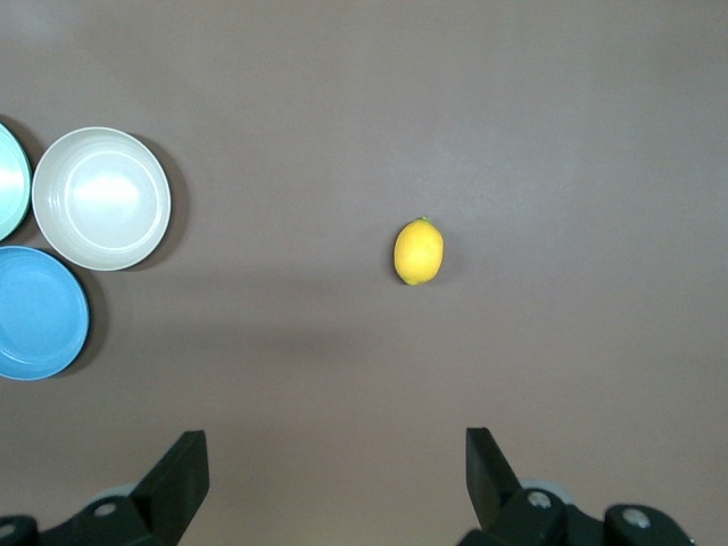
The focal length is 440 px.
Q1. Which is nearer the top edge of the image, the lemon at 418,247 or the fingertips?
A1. the lemon at 418,247

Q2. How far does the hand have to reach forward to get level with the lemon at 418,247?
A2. roughly 0.411 m

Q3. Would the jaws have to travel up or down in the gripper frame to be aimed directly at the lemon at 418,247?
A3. up

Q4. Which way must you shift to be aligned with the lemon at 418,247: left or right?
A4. right

